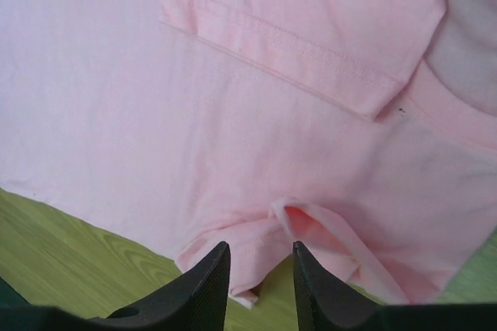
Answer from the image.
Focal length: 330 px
* **the pink t-shirt seen at (256, 124) along-axis distance ahead of gripper:** 10.0 centimetres.
* **the pink t-shirt seen at (256, 124) lateral displacement from the jaws:** Left 0.4 centimetres.
